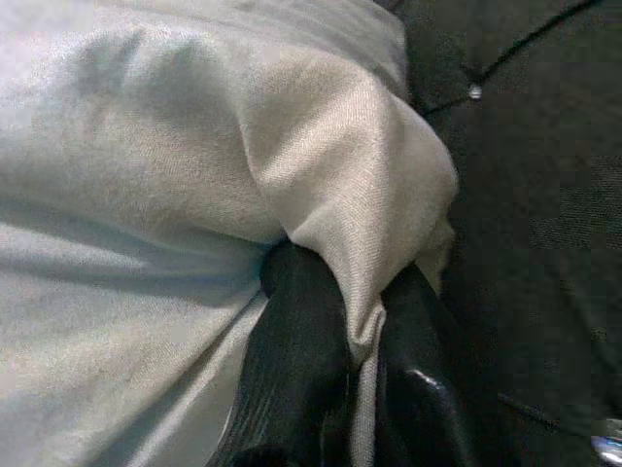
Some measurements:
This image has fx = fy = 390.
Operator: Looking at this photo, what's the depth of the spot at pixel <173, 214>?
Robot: Approx. 0.08 metres
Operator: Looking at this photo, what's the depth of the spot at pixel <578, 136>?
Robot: Approx. 0.20 metres
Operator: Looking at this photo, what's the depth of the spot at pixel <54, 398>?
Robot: Approx. 0.08 metres
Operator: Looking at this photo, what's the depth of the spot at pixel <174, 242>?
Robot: Approx. 0.08 metres
